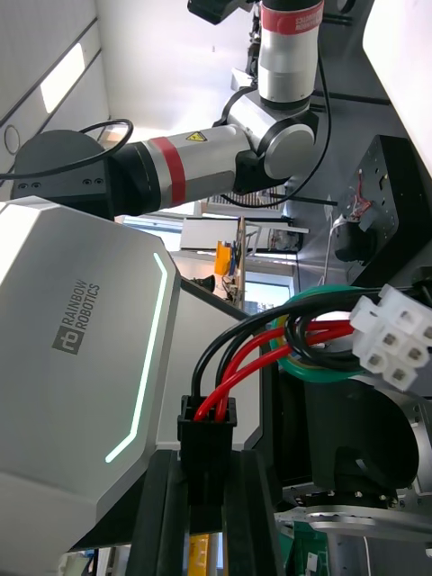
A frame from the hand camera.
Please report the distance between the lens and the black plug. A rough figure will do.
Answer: Looks like 89 millimetres.
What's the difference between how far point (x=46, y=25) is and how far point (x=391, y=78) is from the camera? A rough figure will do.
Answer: 2408 millimetres farther.
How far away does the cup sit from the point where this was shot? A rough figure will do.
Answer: No cup in view, so I can't say.
